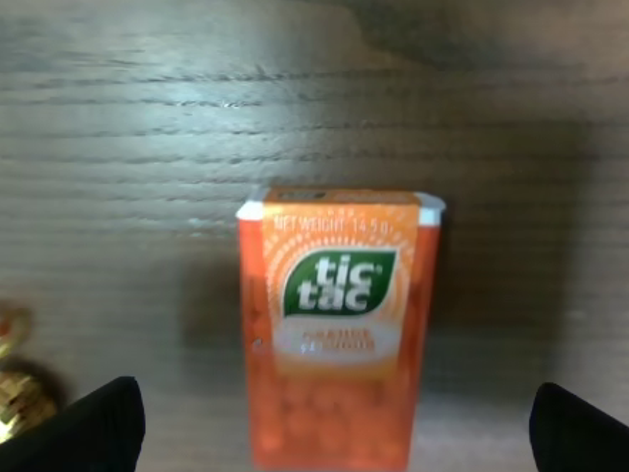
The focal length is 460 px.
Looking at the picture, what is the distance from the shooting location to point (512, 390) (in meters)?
0.11

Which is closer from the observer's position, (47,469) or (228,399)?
(47,469)

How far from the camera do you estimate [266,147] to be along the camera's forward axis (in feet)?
0.31

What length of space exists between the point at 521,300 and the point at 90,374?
10.3cm

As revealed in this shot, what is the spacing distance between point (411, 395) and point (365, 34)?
0.240 ft

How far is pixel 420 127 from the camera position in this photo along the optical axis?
91 mm

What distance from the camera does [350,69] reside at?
88mm

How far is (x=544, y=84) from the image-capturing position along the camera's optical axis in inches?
3.47

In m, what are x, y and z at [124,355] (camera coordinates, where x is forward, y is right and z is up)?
(0.110, -0.045, -0.028)

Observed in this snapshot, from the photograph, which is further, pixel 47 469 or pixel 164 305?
pixel 164 305

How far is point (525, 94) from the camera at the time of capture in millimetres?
89

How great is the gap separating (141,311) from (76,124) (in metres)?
0.04

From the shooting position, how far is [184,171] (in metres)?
0.10

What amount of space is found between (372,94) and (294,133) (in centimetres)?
1.7

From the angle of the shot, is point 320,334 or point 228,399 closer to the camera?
point 320,334

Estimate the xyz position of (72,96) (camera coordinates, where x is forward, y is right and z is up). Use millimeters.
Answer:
(93, -48, 28)

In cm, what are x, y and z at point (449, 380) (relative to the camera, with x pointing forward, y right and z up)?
(10.9, 3.2, -3.4)

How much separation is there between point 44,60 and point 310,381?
0.271ft

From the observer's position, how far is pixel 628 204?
0.311 feet

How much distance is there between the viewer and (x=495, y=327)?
0.342 feet

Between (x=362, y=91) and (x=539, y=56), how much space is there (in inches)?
1.35
